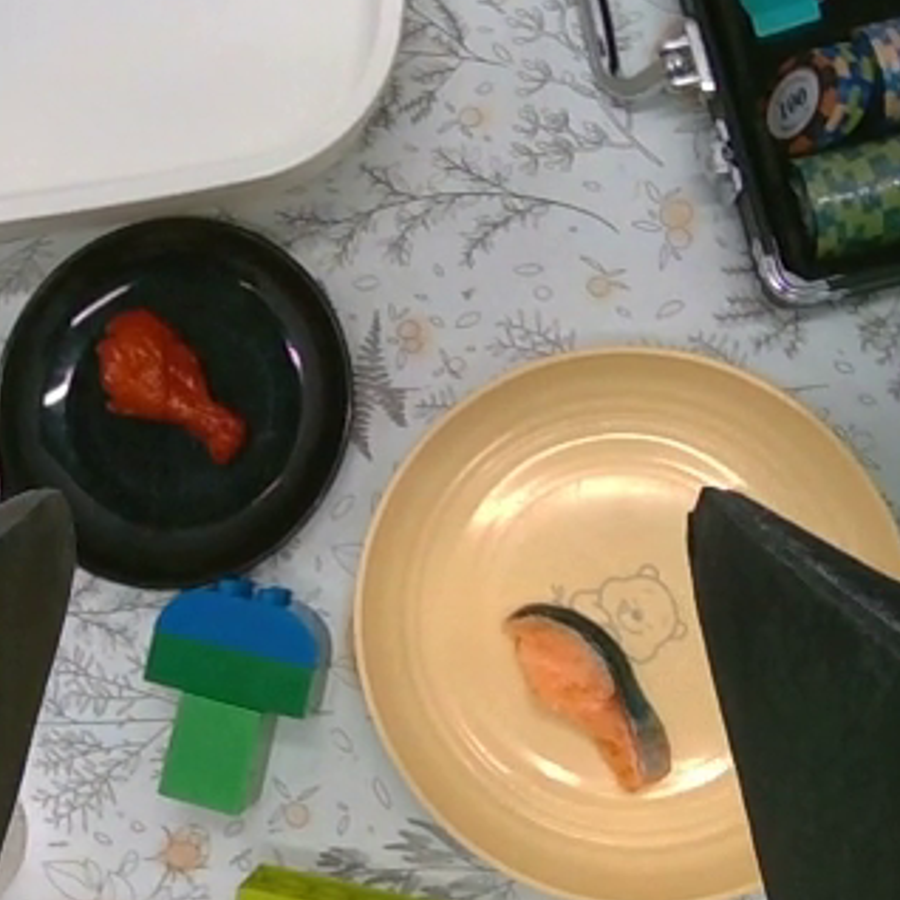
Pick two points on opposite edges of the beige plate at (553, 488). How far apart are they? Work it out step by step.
Actual size ≈ 19.6 cm
Opposite edges: (487, 860), (728, 369)
Size in pixels = √((728 - 487)² + (860 - 369)²) = 547 px
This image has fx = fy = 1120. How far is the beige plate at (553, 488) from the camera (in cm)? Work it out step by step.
Depth = focal length × actual size / size in pixels = 1120 × 19.6 / 547 = 40.1 cm
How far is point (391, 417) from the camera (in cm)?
45.0
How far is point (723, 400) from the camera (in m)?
0.413
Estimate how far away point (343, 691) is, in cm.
43.6
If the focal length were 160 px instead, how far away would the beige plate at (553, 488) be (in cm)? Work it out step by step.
Depth = focal length × actual size / size in pixels = 160 × 19.6 / 547 = 5.7 cm
